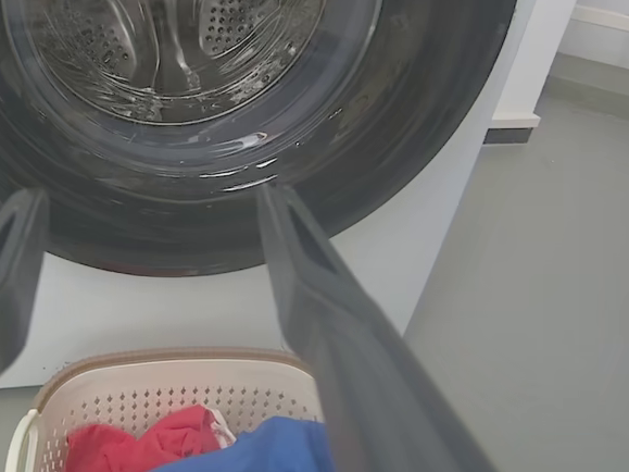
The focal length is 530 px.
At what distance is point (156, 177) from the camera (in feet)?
1.54

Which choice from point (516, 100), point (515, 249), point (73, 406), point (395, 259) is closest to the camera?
point (73, 406)

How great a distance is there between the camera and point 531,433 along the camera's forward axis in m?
0.77

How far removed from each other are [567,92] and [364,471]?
1.93 meters

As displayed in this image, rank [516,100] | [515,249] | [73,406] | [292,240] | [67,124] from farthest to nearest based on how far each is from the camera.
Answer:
[516,100] → [515,249] → [73,406] → [67,124] → [292,240]

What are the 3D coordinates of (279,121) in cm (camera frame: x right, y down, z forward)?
(-3.3, -10.8, 51.1)

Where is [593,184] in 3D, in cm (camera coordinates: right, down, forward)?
(59.1, -11.9, 132.7)

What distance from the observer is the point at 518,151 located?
1409 mm

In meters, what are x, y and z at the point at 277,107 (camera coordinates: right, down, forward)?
(-0.035, -0.123, 0.512)

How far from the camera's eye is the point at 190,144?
502 millimetres

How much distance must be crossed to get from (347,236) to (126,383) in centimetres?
27.6

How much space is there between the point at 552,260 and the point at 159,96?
82.8 cm

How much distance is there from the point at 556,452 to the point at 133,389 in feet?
1.71

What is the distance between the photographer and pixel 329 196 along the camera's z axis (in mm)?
505

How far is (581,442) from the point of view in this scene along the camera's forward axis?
77.7cm

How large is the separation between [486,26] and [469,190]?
31.02 inches

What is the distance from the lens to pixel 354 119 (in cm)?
48.2

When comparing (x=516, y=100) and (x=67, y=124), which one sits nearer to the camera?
(x=67, y=124)

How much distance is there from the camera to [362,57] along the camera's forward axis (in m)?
0.47

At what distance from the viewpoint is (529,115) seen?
145.9 centimetres

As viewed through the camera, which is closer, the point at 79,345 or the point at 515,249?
the point at 79,345

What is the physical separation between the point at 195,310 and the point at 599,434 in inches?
21.08

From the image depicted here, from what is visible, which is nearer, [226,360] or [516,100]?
[226,360]
